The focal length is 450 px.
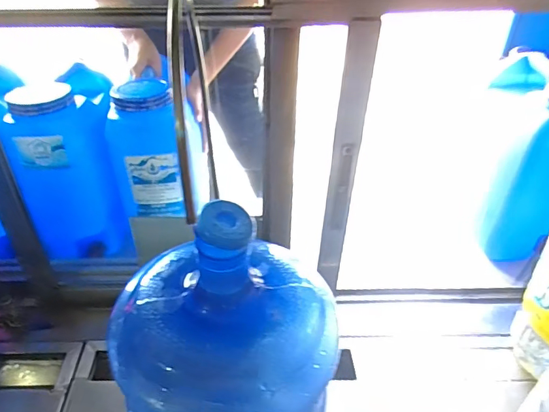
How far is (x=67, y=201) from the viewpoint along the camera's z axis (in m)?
0.983

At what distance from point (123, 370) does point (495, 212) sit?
2.996 feet

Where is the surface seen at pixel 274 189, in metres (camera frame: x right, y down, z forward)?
(0.000, -0.031, 0.857)

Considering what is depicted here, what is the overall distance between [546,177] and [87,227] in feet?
3.362

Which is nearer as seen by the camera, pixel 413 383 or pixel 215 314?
pixel 215 314

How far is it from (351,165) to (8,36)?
0.848 metres

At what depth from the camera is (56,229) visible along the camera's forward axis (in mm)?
997

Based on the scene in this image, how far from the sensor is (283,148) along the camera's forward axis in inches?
31.45

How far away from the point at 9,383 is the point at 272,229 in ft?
2.040

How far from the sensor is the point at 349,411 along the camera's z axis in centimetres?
81.1

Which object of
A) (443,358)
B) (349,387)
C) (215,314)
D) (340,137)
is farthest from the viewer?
(443,358)

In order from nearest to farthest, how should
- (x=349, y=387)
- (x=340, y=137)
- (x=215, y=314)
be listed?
(x=215, y=314) → (x=340, y=137) → (x=349, y=387)

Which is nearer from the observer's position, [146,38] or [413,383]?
[413,383]

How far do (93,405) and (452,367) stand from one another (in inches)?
27.75

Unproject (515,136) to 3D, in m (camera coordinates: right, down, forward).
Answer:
(0.537, -0.156, 1.036)

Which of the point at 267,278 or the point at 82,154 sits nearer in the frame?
the point at 267,278

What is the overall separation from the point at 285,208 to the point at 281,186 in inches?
2.08

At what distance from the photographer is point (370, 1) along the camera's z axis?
2.053 ft

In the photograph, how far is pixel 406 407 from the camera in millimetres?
832

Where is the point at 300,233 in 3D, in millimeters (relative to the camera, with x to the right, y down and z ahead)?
(53, 56, 914)

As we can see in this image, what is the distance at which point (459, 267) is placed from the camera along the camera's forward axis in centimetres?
119.7

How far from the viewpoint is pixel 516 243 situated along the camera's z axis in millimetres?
1062

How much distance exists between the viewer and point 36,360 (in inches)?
35.27
